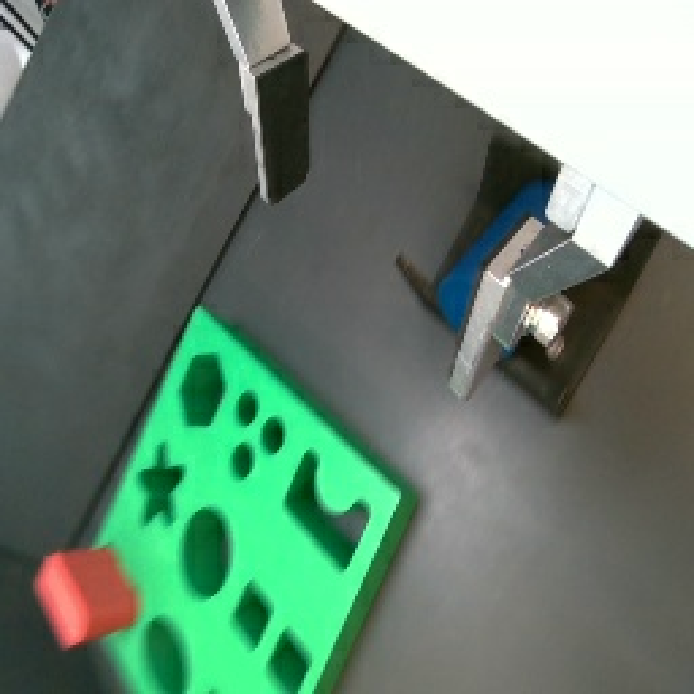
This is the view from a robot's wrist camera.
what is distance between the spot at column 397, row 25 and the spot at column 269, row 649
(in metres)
0.310
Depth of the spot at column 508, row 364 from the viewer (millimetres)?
264
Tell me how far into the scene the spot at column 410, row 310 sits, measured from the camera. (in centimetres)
35.6
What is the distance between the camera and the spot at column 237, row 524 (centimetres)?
33.4
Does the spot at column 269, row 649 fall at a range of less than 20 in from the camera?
yes
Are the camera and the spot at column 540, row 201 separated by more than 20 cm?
yes
